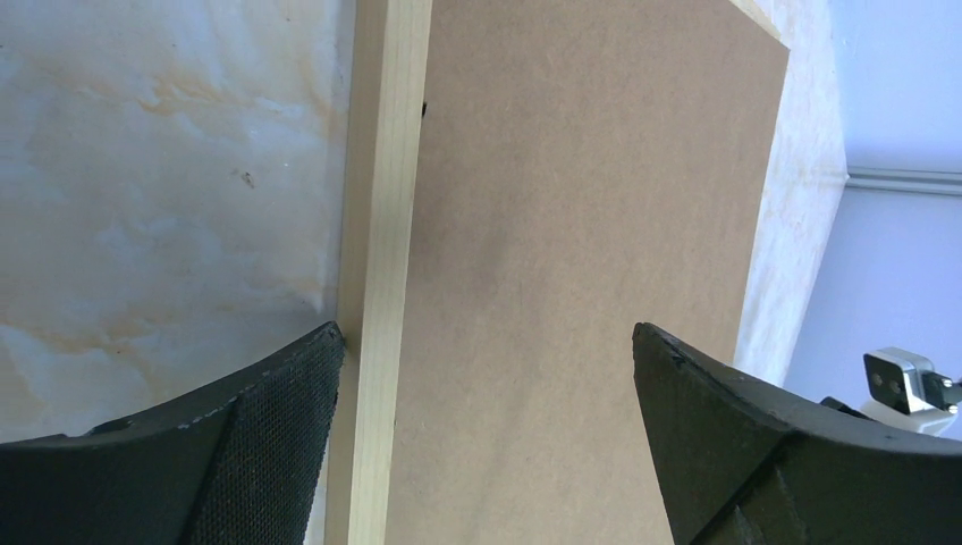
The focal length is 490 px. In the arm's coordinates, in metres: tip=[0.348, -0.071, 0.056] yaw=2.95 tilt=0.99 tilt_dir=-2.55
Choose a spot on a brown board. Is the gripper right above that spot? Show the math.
Brown board: pixel (599, 119)
Where the gripper would land: (424, 314)
Gap right in the picture: about 0.101 m
Gap up in the picture: about 0.069 m
Picture right, in the arm's axes = (cos(yaw), sin(yaw)) = (cos(2.95), sin(2.95)) = (-0.982, 0.190)
Picture up, in the arm's axes = (-sin(yaw), cos(yaw)) = (-0.190, -0.982)
Move = gap right * picture right + gap up * picture up = 0.101 * (-0.982, 0.190) + 0.069 * (-0.190, -0.982) = (-0.112, -0.049) m
New position = tip + move = (0.348, -0.071) + (-0.112, -0.049) = (0.236, -0.120) m
Distance to move = sqrt((-0.112)^2 + (-0.049)^2) = 0.122 m
Lined up (within 0.02 m)? 0.122 >= 0.02, so no
